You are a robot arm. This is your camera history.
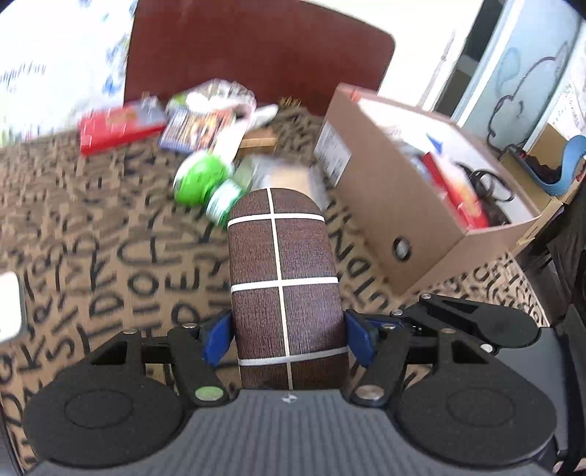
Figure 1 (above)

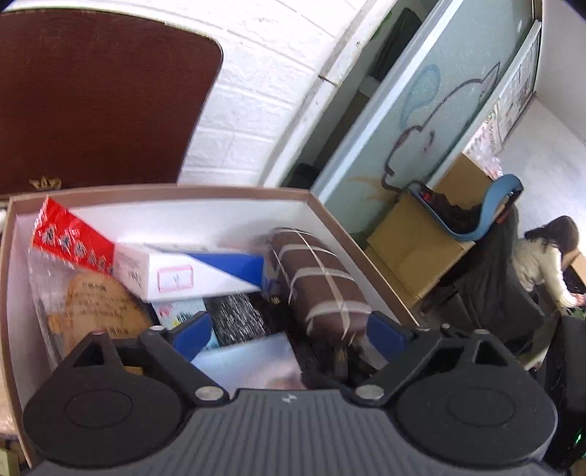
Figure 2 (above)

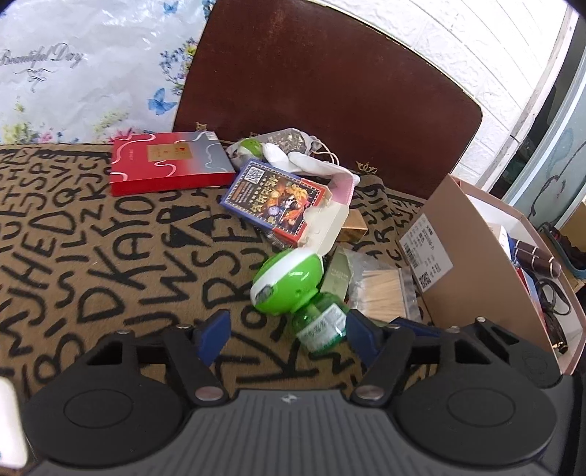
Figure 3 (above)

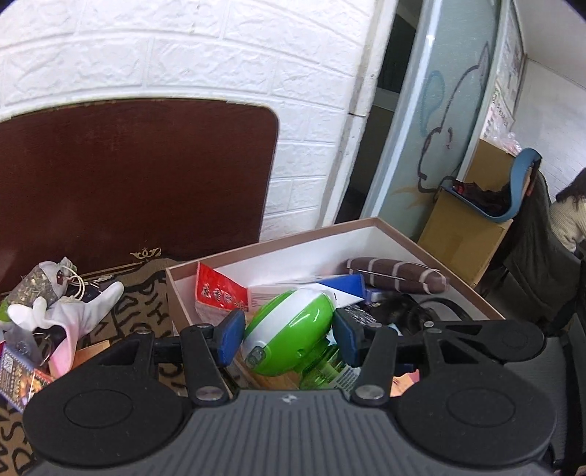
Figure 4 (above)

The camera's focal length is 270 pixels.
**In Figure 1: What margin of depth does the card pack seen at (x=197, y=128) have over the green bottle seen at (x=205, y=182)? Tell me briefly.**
Looks like 5.4 cm.

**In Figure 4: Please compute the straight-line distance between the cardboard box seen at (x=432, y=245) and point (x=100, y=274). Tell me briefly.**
It comes to 113.1 cm.

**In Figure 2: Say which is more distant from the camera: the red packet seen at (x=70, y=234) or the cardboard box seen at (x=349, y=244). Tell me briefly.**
I think the cardboard box.

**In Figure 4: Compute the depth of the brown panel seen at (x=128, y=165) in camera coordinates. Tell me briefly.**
27.6 cm from the camera.

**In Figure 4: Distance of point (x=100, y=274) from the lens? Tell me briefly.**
That's 31.7 cm.

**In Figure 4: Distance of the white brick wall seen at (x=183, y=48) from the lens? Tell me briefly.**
26.3 cm or so.

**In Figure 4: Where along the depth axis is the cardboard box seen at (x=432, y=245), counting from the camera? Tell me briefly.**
About 103.6 cm from the camera.

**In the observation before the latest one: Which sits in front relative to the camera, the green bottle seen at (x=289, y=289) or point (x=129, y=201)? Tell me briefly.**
Looks like the green bottle seen at (x=289, y=289).

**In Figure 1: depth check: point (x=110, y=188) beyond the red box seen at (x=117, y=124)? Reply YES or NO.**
NO.

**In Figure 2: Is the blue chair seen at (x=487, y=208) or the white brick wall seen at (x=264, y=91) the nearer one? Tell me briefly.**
The white brick wall, I think.

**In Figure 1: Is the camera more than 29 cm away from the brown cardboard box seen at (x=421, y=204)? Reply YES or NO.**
NO.

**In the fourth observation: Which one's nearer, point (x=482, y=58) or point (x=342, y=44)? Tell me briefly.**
Going with point (x=342, y=44).

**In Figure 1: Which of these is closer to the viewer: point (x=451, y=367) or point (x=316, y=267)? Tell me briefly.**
That's point (x=451, y=367).

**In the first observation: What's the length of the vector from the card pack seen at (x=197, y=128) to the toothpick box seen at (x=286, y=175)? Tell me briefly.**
13.3 cm or so.

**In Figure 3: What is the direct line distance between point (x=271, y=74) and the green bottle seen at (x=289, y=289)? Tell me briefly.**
roughly 27.6 cm

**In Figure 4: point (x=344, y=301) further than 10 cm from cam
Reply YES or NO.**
YES.

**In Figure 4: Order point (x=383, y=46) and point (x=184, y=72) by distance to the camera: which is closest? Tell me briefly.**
Closer: point (x=184, y=72)

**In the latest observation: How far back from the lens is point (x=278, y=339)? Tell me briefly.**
Around 12.2 cm.

